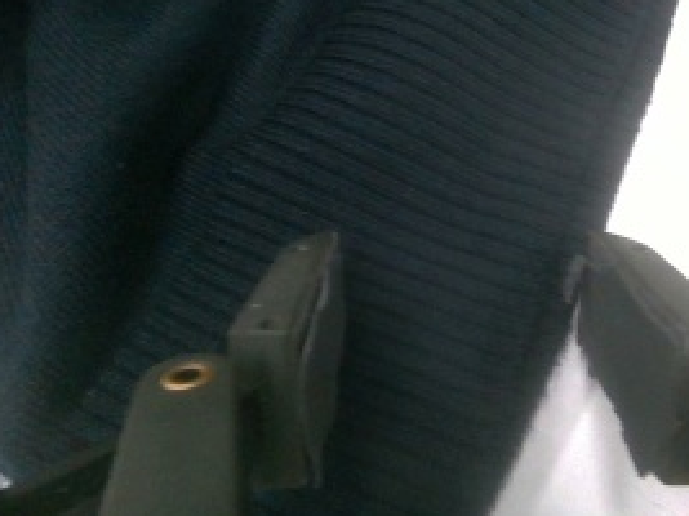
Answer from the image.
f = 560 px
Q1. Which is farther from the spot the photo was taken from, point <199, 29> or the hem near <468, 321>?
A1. point <199, 29>

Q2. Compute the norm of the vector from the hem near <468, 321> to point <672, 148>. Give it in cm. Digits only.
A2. 7.9

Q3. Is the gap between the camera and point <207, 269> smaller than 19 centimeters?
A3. Yes

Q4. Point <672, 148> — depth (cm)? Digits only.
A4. 13.1

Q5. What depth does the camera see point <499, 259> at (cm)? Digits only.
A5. 9.8

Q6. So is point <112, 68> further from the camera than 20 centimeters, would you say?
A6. No

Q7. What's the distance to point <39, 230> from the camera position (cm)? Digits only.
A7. 10.5

